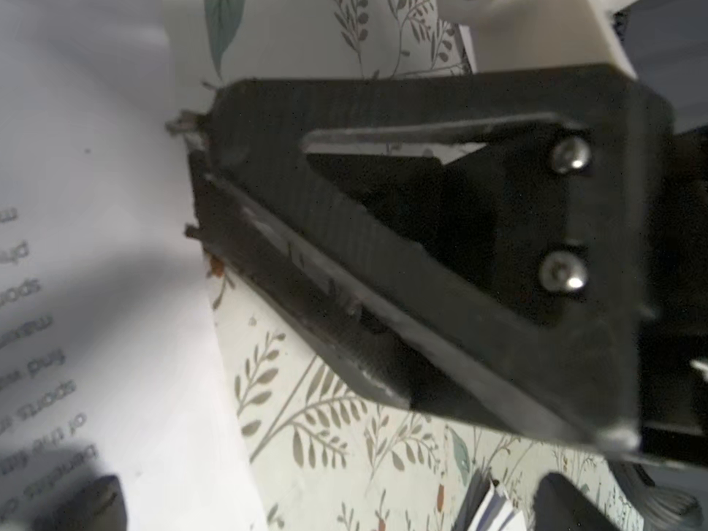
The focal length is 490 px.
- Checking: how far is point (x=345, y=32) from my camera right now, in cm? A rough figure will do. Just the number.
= 17
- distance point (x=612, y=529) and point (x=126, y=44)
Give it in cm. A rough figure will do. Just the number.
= 12
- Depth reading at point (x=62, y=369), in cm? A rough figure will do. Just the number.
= 9
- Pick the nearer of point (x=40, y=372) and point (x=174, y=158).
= point (x=40, y=372)
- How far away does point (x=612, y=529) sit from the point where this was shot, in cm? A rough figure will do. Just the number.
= 8
